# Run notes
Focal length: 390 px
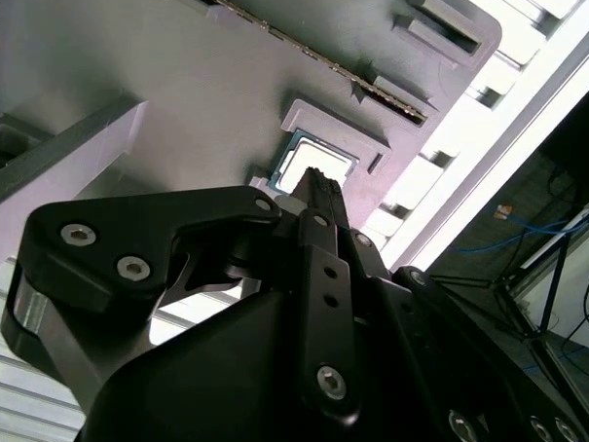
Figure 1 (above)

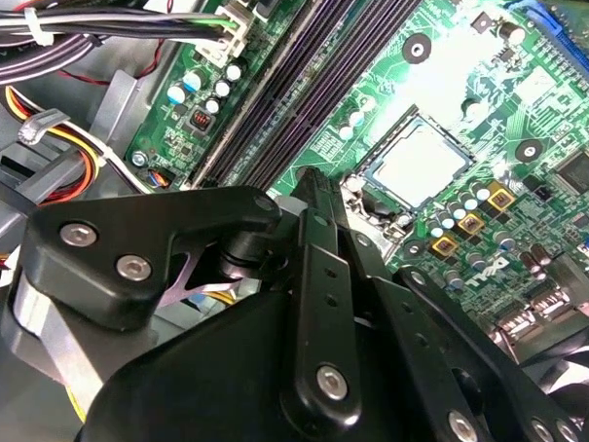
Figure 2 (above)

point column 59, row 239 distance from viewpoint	69mm
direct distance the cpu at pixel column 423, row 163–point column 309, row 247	108mm
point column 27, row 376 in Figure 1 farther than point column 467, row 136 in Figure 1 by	122mm
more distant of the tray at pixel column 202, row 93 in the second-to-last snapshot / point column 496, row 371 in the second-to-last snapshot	the tray at pixel column 202, row 93 in the second-to-last snapshot
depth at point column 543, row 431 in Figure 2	81mm
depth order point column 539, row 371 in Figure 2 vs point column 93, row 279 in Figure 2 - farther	point column 539, row 371 in Figure 2
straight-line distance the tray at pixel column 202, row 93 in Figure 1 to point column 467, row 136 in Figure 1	146mm
